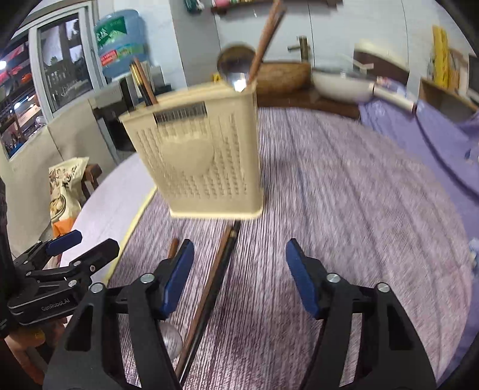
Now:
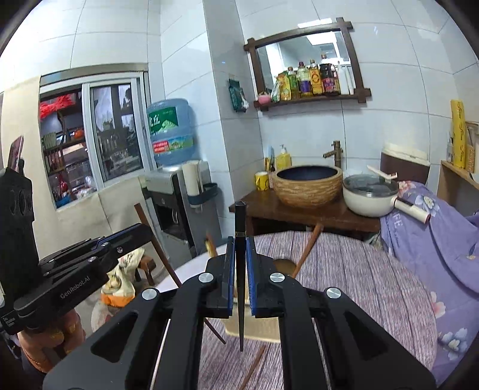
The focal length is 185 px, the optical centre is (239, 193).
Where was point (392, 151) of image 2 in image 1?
[367, 47]
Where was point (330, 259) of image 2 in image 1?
[306, 127]
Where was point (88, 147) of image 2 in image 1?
[36, 87]
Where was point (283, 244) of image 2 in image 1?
hidden
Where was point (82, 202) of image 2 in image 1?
[33, 142]
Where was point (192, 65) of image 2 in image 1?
out of view
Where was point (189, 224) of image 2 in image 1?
hidden
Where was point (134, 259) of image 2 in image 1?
[78, 170]
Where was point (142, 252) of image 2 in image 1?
[86, 161]
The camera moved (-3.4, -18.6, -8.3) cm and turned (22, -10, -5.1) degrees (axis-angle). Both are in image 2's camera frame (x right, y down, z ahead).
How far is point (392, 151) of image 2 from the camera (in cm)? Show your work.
Same point in image 1: (367, 47)
Lens distortion: too large to triangulate
Depth: about 64.2 cm
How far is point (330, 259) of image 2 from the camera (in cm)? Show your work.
Same point in image 1: (306, 127)
Lens distortion: too large to triangulate
Depth: about 49.1 cm
